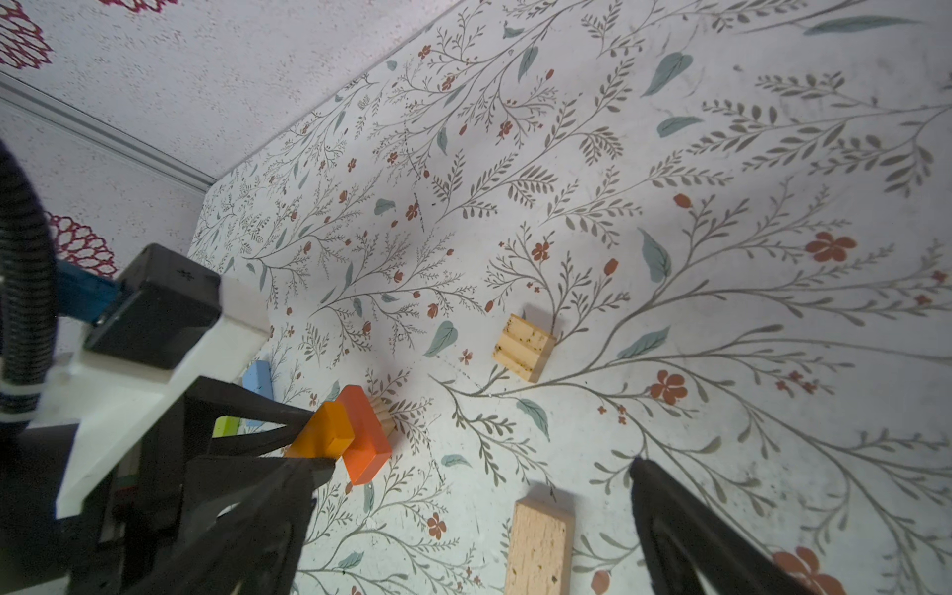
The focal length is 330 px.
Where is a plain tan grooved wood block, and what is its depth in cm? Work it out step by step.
Position in the image: (543, 525)
Opposite edges: (510, 546), (571, 551)
Span in the image = sqrt((571 - 510)^2 + (551 - 546)^2) = 61 px
Physical span ≈ 3.1 cm
Depth = focal length * physical span / span in the image = 330 * 3.1 / 61 = 16.8 cm
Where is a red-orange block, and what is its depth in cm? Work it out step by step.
Position in the image: (365, 457)
Opposite edges: (342, 390), (375, 475)
Span in the image = sqrt((375 - 342)^2 + (475 - 390)^2) = 91 px
Physical span ≈ 6.2 cm
Depth = focal length * physical span / span in the image = 330 * 6.2 / 91 = 22.5 cm
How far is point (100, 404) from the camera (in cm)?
11.6
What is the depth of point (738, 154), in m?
0.179
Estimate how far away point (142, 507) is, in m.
0.130
